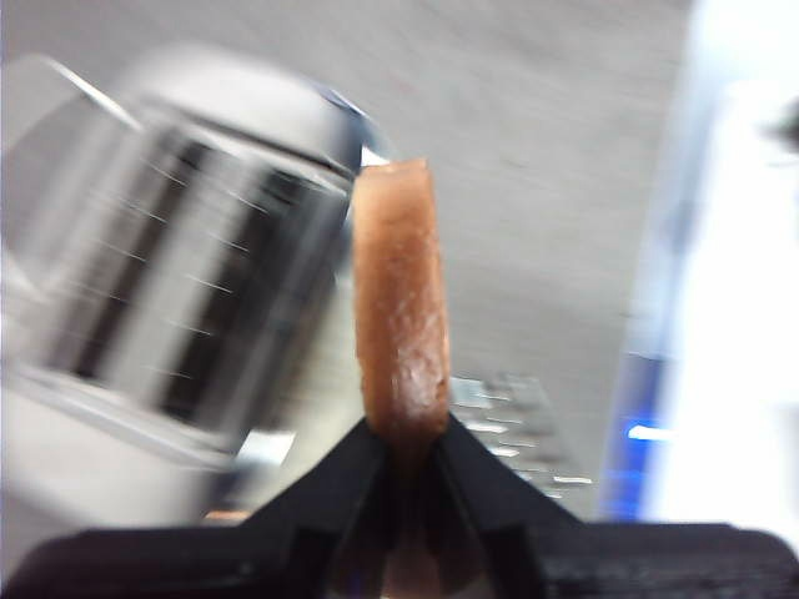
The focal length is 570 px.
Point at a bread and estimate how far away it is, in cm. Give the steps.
Location: (401, 311)
Endpoints: (390, 164), (410, 461)
Apparent span = sqrt((410 - 390)^2 + (461 - 164)^2) = 298 px
True span ≈ 5.7 cm
Depth = focal length * true span / apparent span = 570 * 5.7 / 298 = 10.9 cm
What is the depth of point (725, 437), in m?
0.42
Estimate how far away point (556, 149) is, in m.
0.51
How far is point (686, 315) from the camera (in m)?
0.46
